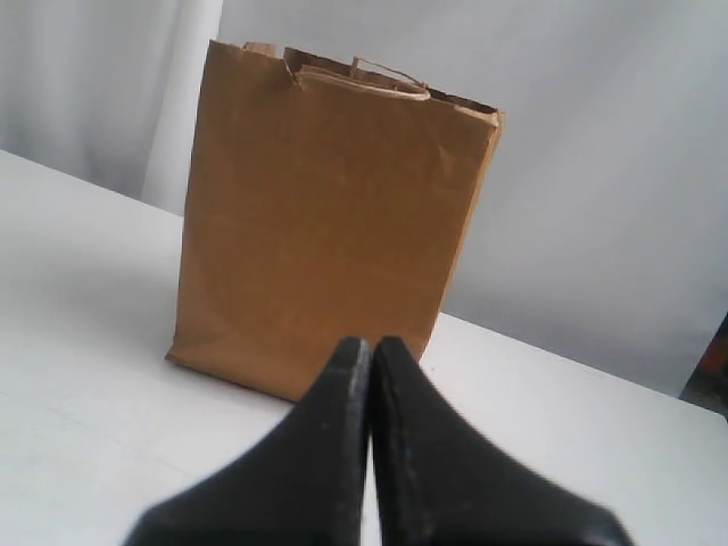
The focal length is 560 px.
Tell me if the spot at (540, 172) is farther away than the bag at (324, 217). True or false? true
From the camera, how far is the spot at (146, 437)? Roughly is fine. Use a full sentence. The z-distance from the camera to the spot at (146, 437) is 41 cm.
Is the distance from the camera to the spot at (274, 106) smaller than the distance from the camera to the spot at (188, 329)? True or false? true
